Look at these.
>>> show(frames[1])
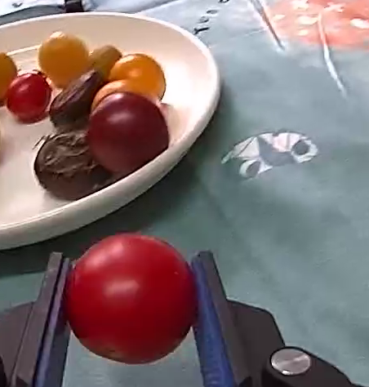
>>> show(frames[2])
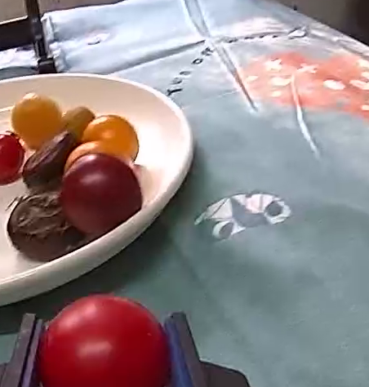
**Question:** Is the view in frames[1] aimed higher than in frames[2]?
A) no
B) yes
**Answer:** A

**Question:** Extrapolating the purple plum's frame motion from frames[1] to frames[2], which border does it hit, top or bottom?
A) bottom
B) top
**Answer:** A

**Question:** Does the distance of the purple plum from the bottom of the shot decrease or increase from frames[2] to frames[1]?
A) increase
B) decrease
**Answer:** A

